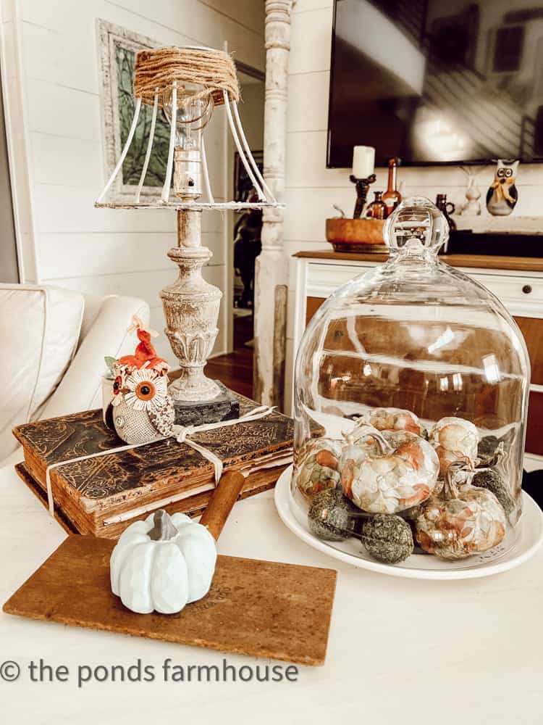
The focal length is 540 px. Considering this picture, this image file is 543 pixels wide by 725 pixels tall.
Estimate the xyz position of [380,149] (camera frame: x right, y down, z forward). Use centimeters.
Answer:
(48, -95, 242)

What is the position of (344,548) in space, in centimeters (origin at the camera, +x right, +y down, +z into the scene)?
(8, 21, 61)

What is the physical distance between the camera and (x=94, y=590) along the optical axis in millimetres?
533

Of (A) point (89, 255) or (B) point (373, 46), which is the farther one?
(A) point (89, 255)

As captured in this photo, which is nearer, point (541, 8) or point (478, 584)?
point (478, 584)

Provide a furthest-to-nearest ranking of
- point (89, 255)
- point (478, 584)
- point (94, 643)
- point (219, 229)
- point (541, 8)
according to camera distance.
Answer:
point (219, 229) → point (89, 255) → point (541, 8) → point (478, 584) → point (94, 643)

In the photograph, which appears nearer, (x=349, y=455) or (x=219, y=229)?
(x=349, y=455)

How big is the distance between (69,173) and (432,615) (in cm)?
277

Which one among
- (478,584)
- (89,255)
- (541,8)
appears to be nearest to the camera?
(478,584)

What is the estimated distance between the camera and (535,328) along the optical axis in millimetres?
1829

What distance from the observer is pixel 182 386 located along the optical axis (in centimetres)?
92

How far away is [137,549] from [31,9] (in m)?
2.80

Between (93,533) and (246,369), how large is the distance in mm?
3250

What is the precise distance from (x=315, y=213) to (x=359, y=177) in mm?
511

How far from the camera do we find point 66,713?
43cm

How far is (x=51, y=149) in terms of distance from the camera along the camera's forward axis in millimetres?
2633

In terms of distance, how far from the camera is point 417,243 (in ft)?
2.30

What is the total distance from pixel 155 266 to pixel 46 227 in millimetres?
870

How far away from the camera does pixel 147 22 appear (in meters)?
3.10

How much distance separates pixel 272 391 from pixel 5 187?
5.26 ft

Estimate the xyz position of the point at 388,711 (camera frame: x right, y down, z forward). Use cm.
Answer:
(9, 28, 43)

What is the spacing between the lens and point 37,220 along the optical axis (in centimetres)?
261

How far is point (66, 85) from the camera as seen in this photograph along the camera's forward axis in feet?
8.75
